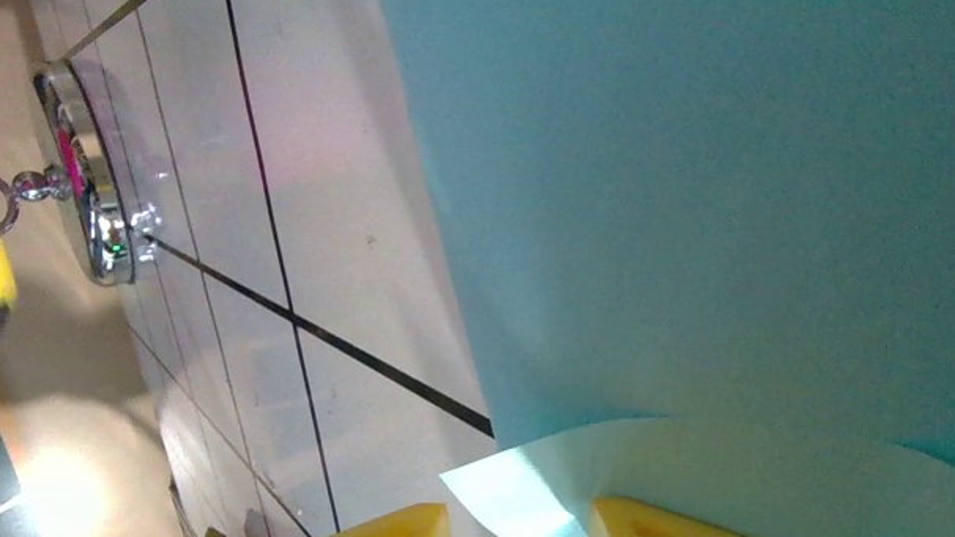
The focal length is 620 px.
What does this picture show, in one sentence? It shows a close, tilted view of a teal sheet on a pale surface with dark grid lines, with yellow gripper tips at the bottom edge and a shiny round metallic object at the upper left.
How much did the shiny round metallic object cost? I can't tell its price from the photo.
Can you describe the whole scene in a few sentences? A large teal sheet fills the right side of the view, with a paler curved edge near the bottom by the yellow gripper tips. To its left is a whitish surface divided by dark lines, with a shiny round metallic object farther along it. Beyond that is a beige area with a bright glare in the lower left corner.
How far across, left or right, is the sheet near (709, 156) from the jaws? (Unit: centimetres) Approximately 2.0 cm right.
